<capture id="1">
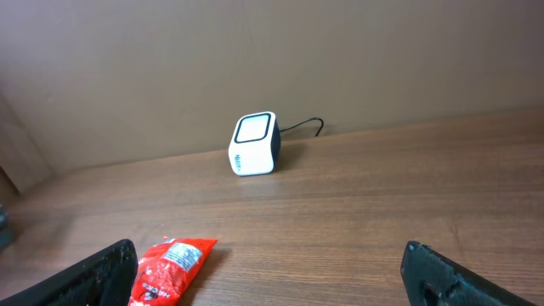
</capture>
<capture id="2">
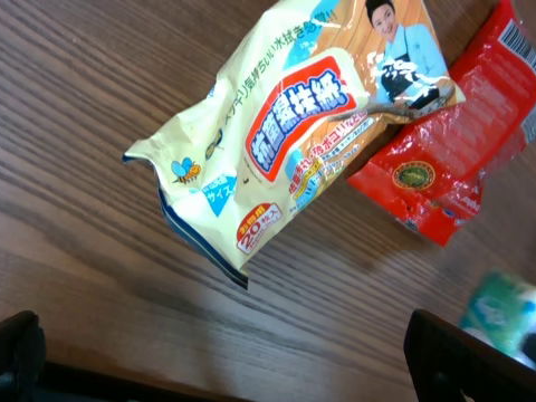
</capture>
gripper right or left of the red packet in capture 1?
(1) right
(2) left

1

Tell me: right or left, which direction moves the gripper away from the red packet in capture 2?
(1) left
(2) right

1

